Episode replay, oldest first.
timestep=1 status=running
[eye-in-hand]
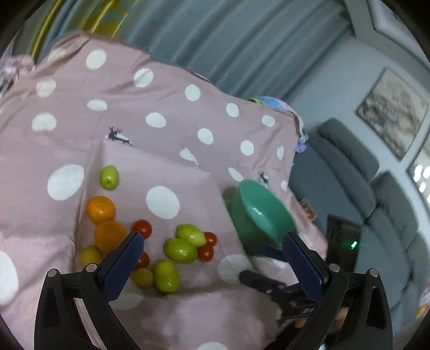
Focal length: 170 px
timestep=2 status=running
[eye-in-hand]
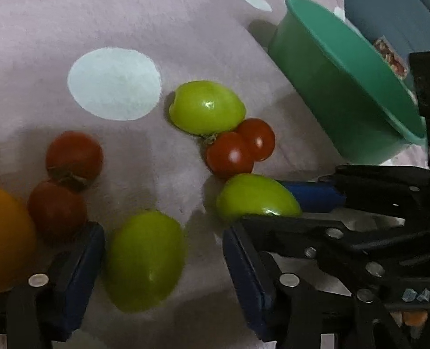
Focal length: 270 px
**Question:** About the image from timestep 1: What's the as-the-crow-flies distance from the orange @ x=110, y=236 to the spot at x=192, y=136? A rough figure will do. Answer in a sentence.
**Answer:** The 3D distance between the orange @ x=110, y=236 and the spot at x=192, y=136 comes to 47 cm.

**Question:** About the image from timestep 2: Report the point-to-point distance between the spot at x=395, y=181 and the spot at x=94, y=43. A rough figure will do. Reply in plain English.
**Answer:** Straight-line distance, the spot at x=395, y=181 to the spot at x=94, y=43: 24 cm.

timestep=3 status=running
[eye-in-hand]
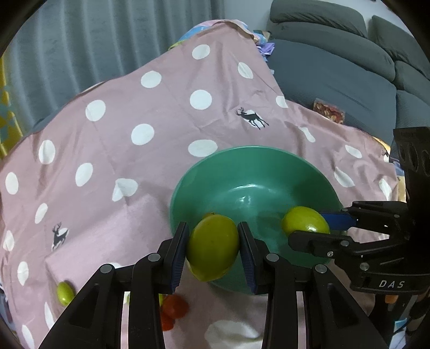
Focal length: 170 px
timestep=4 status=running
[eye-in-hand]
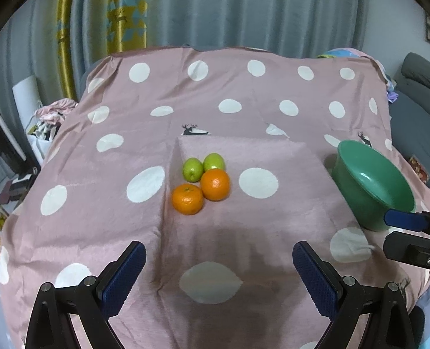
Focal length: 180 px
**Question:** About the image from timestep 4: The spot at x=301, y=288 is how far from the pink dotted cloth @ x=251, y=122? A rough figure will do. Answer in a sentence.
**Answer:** The pink dotted cloth @ x=251, y=122 and the spot at x=301, y=288 sit about 41 cm from each other.

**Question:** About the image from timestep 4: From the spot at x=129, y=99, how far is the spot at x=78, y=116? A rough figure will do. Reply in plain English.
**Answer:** Straight-line distance, the spot at x=129, y=99 to the spot at x=78, y=116: 17 cm.

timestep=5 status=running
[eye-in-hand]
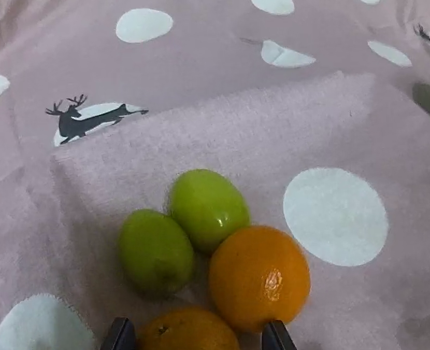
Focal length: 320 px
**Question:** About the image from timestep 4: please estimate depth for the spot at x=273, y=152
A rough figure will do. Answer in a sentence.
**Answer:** The depth at the spot at x=273, y=152 is 35 cm.

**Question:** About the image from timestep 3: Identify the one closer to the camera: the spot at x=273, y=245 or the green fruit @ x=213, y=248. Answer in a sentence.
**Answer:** Of the spot at x=273, y=245 and the green fruit @ x=213, y=248, nearest the camera position is the green fruit @ x=213, y=248.

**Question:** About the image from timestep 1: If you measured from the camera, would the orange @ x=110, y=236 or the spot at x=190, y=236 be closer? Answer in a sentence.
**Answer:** In the depth comparison of the orange @ x=110, y=236 and the spot at x=190, y=236, the closer one is the orange @ x=110, y=236.

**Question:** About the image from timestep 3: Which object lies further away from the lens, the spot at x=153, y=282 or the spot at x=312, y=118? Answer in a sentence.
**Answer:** Of the spot at x=153, y=282 and the spot at x=312, y=118, the camera is farther from the spot at x=312, y=118.

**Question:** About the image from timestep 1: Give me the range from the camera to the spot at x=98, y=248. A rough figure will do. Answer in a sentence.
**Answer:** The spot at x=98, y=248 lies at roughly 16 cm from the camera.

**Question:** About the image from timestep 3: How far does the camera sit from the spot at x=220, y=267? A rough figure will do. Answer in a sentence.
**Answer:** In camera coordinates, the spot at x=220, y=267 has a depth of 9 cm.

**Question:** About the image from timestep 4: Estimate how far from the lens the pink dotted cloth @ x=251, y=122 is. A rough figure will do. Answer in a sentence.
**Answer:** The distance between the lens and the pink dotted cloth @ x=251, y=122 is 47 cm.

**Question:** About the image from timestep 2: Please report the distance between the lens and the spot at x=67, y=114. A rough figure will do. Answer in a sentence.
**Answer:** The image puts the spot at x=67, y=114 at a depth of 15 cm.

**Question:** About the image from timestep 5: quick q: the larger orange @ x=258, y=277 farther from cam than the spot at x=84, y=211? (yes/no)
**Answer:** No

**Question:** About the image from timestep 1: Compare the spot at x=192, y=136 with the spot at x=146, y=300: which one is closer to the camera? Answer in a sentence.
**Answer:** Looking at the spot at x=192, y=136 and the spot at x=146, y=300, the camera sits closer to the spot at x=146, y=300.

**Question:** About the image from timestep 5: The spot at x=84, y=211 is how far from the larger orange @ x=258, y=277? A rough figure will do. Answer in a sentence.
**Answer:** As the crow flies, the larger orange @ x=258, y=277 to the spot at x=84, y=211 is 9 cm.

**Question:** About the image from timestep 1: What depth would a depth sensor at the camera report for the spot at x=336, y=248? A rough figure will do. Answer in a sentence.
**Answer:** The spot at x=336, y=248 sits 13 cm from the camera.

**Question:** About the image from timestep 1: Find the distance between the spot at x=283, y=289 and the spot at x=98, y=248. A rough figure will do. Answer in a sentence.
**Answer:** The distance separating the spot at x=283, y=289 and the spot at x=98, y=248 is roughly 22 cm.

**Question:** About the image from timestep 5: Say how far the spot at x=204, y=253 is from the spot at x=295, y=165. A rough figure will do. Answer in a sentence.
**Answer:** The distance from the spot at x=204, y=253 to the spot at x=295, y=165 is 9 cm.

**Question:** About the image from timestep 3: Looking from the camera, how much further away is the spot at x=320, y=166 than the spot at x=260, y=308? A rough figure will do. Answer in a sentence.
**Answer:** The distance from the camera to the spot at x=320, y=166 exceeds that to the spot at x=260, y=308 by 18 cm.

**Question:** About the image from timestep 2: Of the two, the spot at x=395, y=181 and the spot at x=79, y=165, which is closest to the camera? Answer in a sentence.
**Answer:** When the spot at x=395, y=181 and the spot at x=79, y=165 are compared by distance to the camera, the closer is the spot at x=79, y=165.

